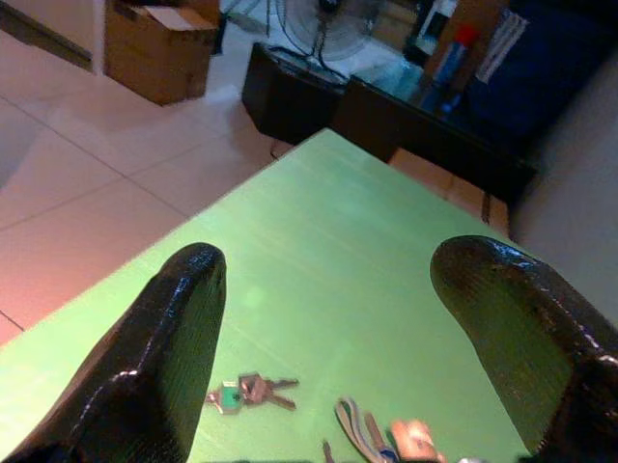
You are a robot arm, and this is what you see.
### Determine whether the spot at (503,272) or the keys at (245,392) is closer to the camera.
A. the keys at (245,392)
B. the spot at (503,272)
B.

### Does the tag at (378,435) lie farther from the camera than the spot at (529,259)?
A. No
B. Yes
B.

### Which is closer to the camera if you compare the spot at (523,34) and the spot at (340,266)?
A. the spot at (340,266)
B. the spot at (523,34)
A.

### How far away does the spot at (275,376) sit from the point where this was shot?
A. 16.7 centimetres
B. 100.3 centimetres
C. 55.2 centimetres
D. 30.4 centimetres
D.

